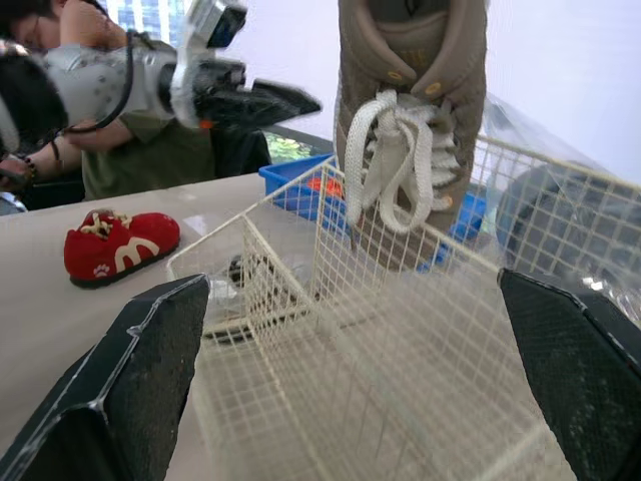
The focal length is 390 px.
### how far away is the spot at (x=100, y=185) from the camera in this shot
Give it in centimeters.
89.8cm

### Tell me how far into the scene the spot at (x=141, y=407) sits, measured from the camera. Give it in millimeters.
65mm

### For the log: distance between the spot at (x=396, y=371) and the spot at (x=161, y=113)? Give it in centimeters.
31.5cm

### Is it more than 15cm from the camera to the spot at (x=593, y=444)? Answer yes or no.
no

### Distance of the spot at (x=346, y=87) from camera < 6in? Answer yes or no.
no

